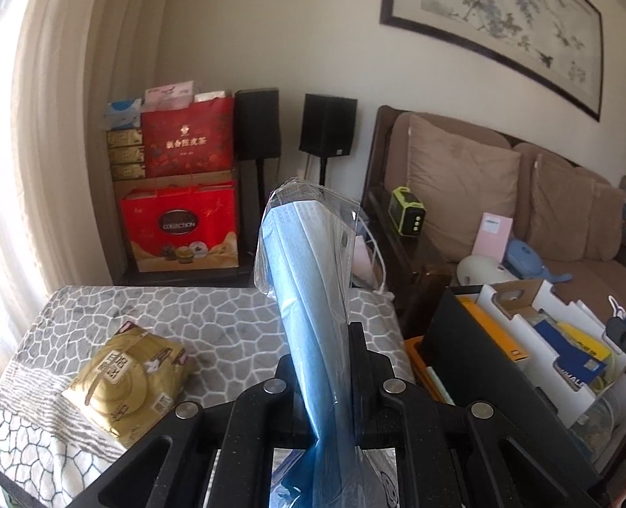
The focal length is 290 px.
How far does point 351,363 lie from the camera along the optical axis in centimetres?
9.0

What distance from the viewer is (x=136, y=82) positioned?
2.383ft

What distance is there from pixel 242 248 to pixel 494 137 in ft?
3.758

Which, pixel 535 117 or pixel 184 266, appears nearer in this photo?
pixel 184 266

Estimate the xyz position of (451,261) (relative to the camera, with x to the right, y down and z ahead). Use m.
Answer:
(0.479, 0.025, 0.913)

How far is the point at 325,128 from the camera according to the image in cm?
90.9

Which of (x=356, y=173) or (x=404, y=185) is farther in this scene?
(x=356, y=173)

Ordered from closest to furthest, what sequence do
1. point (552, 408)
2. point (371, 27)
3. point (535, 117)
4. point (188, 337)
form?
1. point (552, 408)
2. point (188, 337)
3. point (371, 27)
4. point (535, 117)

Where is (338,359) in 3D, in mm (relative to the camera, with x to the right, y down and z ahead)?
(8, 33, 84)

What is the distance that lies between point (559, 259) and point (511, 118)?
765mm

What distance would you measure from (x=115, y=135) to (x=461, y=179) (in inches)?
45.82

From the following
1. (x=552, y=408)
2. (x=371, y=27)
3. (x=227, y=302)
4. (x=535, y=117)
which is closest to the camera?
(x=552, y=408)

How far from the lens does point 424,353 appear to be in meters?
0.396

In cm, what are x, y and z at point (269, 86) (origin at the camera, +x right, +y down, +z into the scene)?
(-18.6, -67.1, 99.8)

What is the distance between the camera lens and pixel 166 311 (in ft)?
1.258

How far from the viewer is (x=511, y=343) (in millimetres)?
271

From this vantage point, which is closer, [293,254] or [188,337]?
[293,254]

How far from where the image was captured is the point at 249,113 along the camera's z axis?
0.787 metres

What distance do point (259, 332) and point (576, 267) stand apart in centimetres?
152.8

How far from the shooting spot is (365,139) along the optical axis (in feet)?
3.734

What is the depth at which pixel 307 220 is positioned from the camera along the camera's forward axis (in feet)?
0.328

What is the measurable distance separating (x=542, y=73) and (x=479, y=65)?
497 mm

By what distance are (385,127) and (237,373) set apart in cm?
107.2
